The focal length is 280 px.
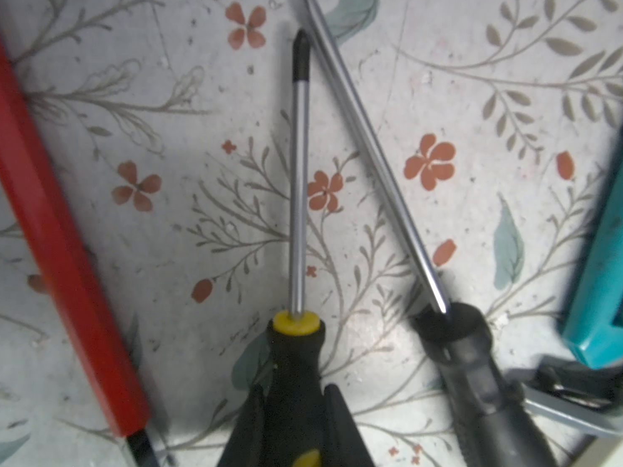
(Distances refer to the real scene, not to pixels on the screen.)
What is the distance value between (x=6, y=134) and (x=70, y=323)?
0.164ft

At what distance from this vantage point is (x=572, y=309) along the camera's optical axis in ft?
0.349

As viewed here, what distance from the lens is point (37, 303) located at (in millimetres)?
83

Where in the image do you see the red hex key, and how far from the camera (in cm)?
[34, 197], 7.2 cm

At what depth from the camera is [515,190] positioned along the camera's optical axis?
0.333 ft

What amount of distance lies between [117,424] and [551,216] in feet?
0.518

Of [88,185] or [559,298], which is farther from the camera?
[559,298]

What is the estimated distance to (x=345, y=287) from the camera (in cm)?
9.8

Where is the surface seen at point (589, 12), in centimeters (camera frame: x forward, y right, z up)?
(9.6, 8.7, 6.5)

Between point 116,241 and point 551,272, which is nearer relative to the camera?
point 116,241

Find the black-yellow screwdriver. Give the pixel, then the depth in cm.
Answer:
(295, 345), 8.1 cm

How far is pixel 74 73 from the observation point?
7.6 centimetres

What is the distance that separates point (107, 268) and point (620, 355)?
177mm

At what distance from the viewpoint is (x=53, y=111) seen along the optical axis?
0.252 ft

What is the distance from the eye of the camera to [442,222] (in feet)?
0.326

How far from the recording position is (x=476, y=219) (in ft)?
0.331

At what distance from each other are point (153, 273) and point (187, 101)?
51 mm

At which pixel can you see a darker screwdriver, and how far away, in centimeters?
(478, 381), 8.8 centimeters

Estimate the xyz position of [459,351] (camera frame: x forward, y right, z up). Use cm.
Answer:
(8.6, 4.4, -3.3)
